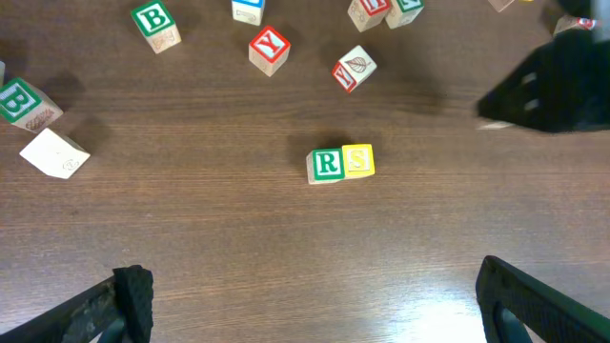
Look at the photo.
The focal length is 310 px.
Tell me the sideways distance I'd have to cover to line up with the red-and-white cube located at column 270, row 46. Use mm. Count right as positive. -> -34
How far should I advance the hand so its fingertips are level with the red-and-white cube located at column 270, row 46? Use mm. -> 255
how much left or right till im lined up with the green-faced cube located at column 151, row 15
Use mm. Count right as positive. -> -144
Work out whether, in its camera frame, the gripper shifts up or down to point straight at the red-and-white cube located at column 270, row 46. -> up
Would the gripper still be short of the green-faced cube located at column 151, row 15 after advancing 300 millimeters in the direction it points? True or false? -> False
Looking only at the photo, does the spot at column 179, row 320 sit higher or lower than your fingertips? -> Lower
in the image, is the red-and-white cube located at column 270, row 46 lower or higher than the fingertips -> Higher
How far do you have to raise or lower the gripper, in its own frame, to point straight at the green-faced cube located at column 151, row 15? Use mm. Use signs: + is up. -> +77
